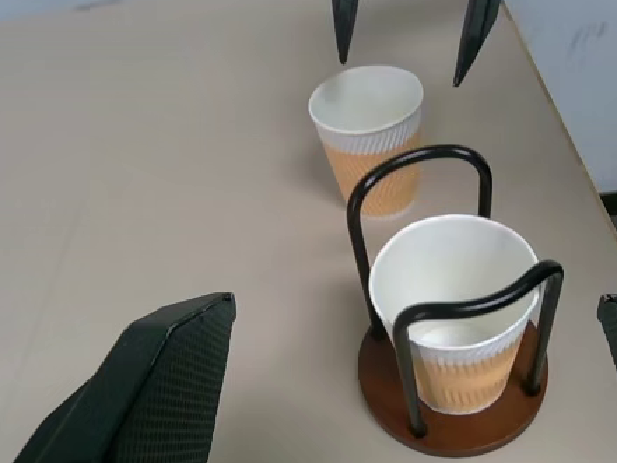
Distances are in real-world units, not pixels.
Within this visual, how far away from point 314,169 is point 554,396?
241mm

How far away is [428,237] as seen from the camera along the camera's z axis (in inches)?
10.10

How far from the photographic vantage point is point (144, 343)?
7.6 cm

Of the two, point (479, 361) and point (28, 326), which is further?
point (28, 326)

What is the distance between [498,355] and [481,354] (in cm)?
1.2

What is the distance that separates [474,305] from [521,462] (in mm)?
126

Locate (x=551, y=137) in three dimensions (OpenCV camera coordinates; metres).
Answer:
(0.182, -0.071, 0.402)

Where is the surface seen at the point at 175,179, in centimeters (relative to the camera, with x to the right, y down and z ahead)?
(-10.8, -4.2, 46.7)

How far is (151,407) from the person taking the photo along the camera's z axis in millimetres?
69

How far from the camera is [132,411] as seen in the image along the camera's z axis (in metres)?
0.065

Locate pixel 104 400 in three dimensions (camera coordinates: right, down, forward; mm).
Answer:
(-24, 20, 66)

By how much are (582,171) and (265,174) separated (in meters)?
0.236

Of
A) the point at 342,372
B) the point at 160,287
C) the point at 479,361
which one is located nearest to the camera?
the point at 479,361

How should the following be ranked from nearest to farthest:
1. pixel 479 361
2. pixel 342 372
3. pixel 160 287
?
1. pixel 479 361
2. pixel 342 372
3. pixel 160 287

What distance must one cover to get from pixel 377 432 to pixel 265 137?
27.4cm

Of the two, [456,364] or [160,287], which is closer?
[456,364]

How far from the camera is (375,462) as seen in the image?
0.277 m

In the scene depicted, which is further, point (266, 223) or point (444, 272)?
point (266, 223)

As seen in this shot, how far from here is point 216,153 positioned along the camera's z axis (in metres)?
0.477

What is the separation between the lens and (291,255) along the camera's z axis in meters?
0.381

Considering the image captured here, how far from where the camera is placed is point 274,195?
1.393 feet

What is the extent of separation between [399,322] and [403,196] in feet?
0.618

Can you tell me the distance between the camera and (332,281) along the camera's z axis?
357 millimetres
